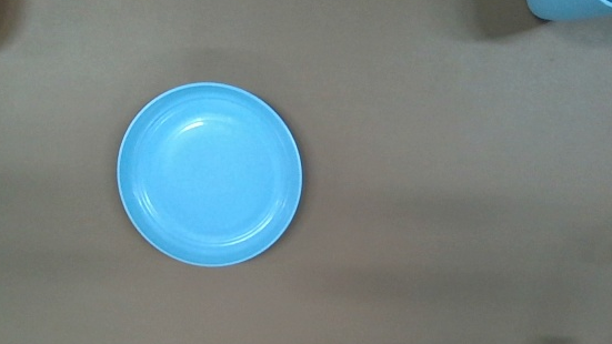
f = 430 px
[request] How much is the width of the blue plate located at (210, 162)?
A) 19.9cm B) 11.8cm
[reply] A) 19.9cm
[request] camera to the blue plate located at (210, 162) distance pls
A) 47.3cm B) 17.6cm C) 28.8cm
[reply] A) 47.3cm
